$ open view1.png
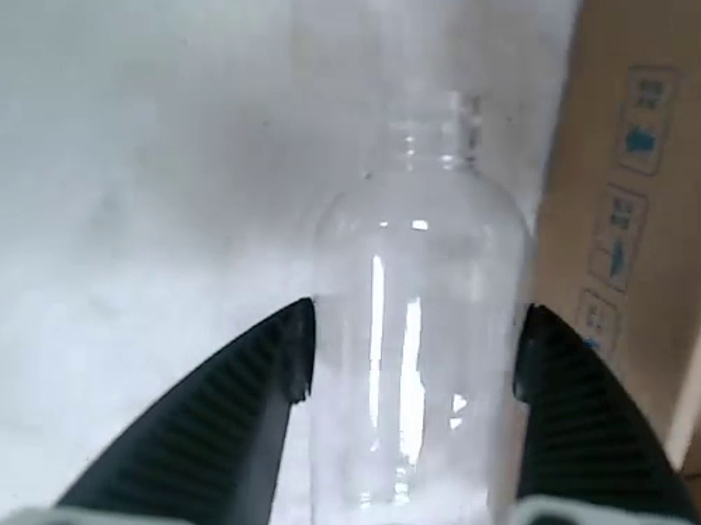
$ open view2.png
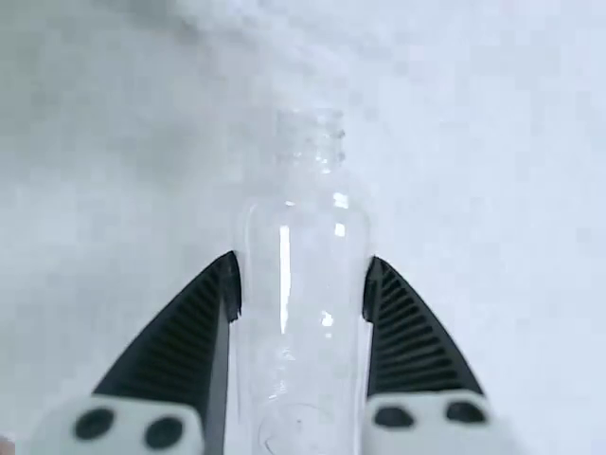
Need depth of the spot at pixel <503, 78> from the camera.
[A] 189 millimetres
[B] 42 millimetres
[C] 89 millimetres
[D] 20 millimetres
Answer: A
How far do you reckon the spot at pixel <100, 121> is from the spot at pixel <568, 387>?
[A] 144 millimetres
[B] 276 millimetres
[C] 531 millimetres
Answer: B
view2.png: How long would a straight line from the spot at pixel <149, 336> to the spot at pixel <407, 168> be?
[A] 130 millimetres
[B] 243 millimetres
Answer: A
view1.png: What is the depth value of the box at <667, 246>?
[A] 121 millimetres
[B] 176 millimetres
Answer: A
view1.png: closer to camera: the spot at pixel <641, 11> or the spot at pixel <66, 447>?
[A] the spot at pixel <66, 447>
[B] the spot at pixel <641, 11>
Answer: B
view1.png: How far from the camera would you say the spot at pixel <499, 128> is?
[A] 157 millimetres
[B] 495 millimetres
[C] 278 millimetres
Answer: A
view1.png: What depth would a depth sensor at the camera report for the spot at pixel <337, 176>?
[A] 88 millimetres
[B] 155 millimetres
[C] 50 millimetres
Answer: B
